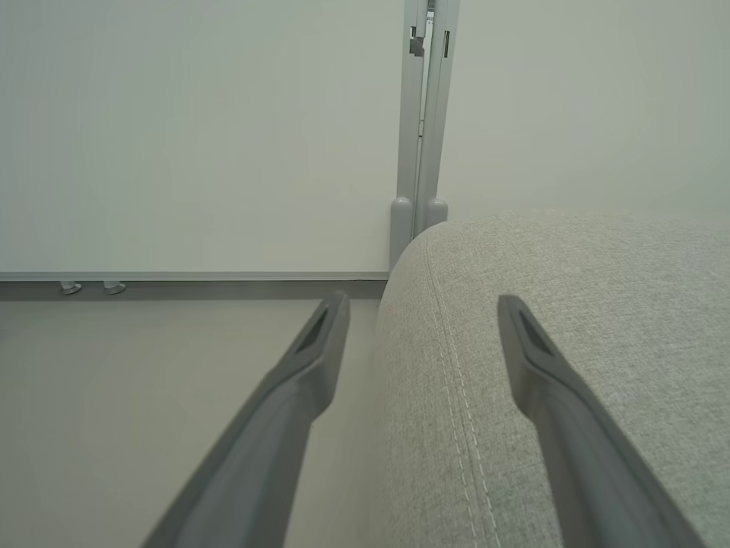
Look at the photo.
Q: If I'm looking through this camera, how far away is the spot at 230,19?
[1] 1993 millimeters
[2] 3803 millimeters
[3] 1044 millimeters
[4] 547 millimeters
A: [4]
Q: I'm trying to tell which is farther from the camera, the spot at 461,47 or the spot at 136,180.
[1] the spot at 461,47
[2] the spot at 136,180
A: [2]
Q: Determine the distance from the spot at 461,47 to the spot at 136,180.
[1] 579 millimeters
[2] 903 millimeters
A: [1]
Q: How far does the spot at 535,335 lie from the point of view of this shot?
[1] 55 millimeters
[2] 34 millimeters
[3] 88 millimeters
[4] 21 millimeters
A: [3]
